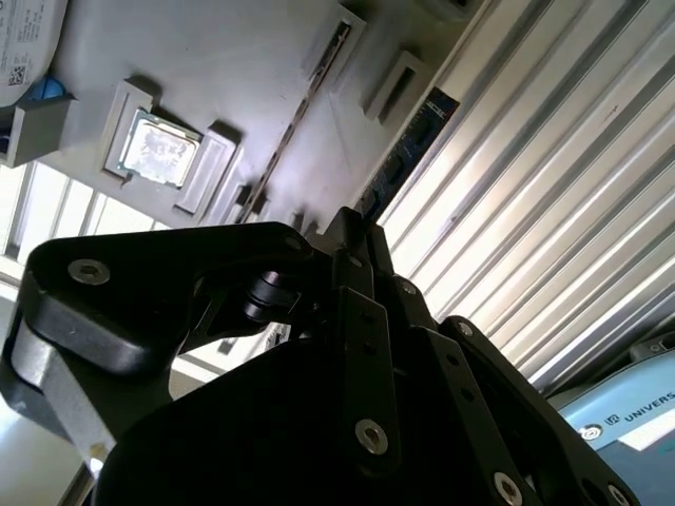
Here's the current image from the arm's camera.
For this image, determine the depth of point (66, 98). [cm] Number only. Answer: 22
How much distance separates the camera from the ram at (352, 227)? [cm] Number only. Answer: 14
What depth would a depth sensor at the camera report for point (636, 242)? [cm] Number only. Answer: 27
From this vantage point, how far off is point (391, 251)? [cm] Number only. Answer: 27
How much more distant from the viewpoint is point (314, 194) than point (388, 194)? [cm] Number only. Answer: 11
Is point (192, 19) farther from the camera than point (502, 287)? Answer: no
